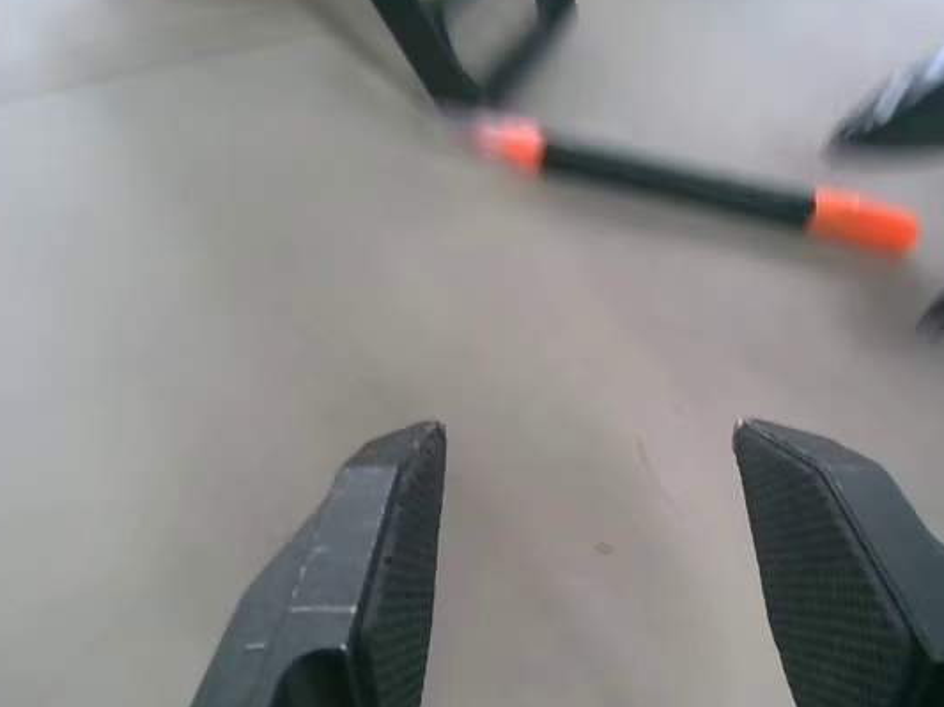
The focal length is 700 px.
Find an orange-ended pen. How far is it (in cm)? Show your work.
Location: (831, 215)
Endpoints: (473, 133), (918, 235)
Span in pixels = √((918 - 473)² + (235 - 133)²) = 457 px
True span ≈ 13.0 cm
Depth = focal length · true span / span in pixels = 700 · 13.0 / 457 = 19.9 cm
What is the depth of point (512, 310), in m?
0.17
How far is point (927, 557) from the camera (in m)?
0.06
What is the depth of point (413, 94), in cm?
20.9
